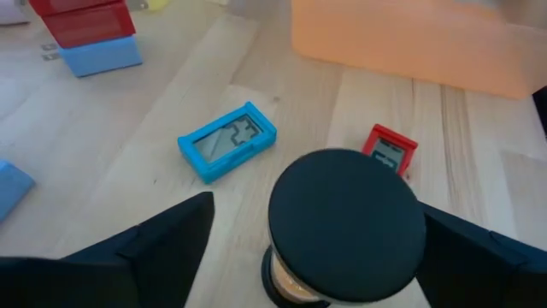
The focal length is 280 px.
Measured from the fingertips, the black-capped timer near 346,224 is 1.3 inches away.
